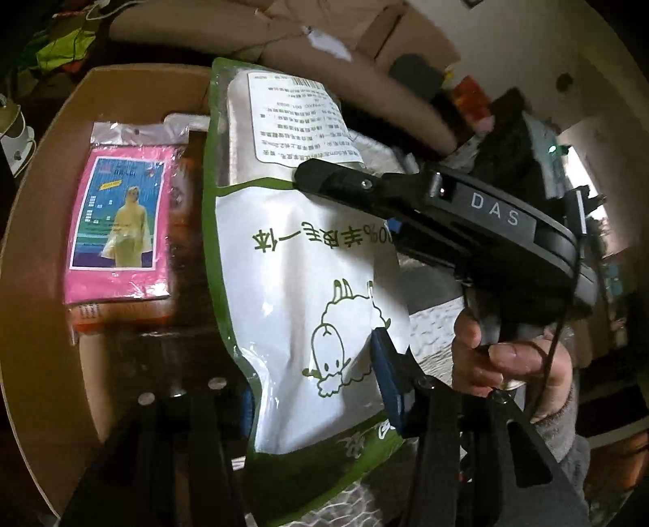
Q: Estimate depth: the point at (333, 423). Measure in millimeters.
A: 99 mm
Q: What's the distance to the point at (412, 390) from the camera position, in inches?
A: 3.0 in
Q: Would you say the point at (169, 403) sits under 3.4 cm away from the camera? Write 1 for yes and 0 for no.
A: 0
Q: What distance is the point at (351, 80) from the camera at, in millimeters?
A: 753 mm
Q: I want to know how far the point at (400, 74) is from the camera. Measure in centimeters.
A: 101.4 cm
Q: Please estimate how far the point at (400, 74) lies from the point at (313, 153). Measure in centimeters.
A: 142.1 cm
